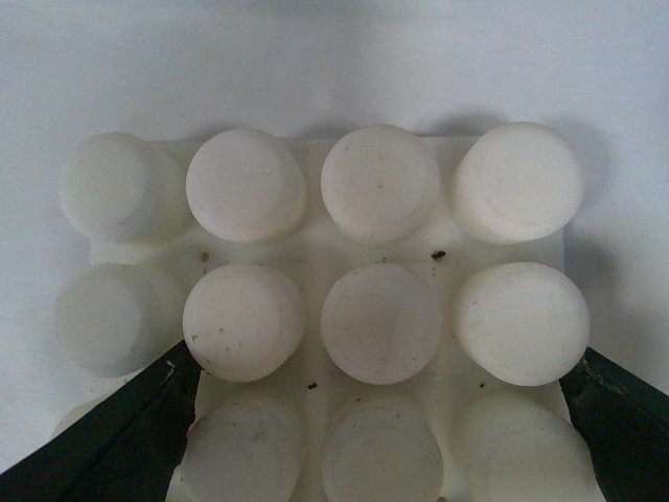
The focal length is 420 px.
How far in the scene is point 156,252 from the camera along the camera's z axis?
0.348 ft

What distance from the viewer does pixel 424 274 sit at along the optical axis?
0.338ft

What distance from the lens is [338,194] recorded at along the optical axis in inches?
3.49

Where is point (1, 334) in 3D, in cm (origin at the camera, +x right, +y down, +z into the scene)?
(-9.7, 2.3, 12.0)

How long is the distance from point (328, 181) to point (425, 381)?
2.12 inches

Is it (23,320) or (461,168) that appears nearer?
(461,168)

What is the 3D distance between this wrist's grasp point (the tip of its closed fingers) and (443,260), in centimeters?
2.9

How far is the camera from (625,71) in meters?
0.110

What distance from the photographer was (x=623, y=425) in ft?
0.256

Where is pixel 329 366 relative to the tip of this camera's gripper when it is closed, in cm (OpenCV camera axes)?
(-0.9, 0.5, 0.2)

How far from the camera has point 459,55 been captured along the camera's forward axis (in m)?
0.113

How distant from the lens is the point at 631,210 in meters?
0.109

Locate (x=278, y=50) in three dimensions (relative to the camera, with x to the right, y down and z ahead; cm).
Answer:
(-1.6, -5.8, 11.7)

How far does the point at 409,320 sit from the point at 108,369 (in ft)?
0.215

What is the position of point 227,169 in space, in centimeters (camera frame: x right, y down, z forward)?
(-2.3, -1.9, 9.0)

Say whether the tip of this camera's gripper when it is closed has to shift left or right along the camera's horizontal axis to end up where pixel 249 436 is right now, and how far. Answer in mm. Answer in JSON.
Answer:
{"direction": "left", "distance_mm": 26}

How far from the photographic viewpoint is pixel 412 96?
0.114 m

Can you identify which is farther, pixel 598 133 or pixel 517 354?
pixel 598 133

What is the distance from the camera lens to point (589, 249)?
10.9cm

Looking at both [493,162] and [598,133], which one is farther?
[598,133]

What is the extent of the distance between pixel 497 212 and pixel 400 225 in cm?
2.0

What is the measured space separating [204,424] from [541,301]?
0.075 metres

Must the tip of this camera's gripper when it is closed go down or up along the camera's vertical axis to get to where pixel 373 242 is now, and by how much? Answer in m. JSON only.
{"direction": "up", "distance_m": 0.026}

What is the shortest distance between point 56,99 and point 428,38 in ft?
0.356

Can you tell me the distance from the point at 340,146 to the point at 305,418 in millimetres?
65
